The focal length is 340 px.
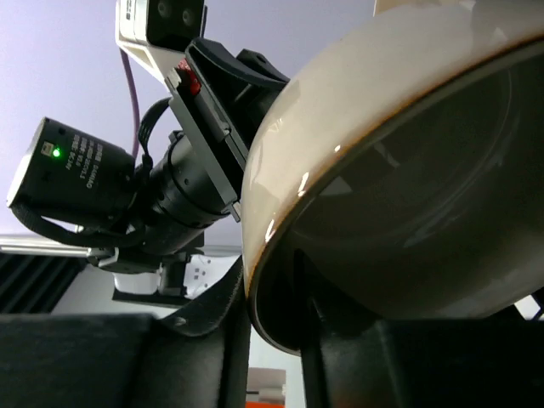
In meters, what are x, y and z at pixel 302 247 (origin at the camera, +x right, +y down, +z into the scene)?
(0.010, 0.017, 0.150)

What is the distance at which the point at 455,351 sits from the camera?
0.03 m

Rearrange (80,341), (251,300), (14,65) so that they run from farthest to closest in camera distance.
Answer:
(14,65), (251,300), (80,341)

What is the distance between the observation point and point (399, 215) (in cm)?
16.3

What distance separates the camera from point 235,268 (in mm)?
122

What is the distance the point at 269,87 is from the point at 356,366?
0.466 ft

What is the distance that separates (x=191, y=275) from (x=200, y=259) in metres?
0.03

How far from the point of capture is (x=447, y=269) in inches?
6.43

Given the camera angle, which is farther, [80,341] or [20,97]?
[20,97]

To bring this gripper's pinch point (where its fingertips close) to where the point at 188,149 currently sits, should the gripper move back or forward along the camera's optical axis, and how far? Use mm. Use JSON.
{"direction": "forward", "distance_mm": 50}

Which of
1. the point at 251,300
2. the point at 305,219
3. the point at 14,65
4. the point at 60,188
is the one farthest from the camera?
the point at 14,65

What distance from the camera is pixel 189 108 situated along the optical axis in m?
0.17

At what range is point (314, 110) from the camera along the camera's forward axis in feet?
0.28

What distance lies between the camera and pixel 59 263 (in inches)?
119.70

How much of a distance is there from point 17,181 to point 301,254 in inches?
6.44

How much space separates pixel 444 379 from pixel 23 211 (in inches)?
8.72

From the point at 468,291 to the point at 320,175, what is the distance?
5.20 inches

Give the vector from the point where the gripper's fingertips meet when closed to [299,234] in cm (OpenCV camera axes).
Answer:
(1.1, -0.7, 0.0)

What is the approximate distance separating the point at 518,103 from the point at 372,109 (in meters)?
0.10

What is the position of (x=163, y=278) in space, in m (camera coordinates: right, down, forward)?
(-0.169, 0.101, 0.488)

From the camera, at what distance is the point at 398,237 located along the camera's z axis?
0.552 ft

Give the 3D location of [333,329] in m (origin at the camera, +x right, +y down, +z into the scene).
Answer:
(0.011, 0.024, 0.068)

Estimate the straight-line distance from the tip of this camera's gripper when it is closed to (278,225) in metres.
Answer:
0.07

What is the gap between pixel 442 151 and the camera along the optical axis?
14.6 cm

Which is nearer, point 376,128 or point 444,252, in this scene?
point 376,128

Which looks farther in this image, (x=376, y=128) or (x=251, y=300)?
(x=251, y=300)

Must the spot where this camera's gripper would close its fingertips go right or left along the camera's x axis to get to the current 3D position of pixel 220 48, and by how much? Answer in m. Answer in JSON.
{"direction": "left", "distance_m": 0.031}
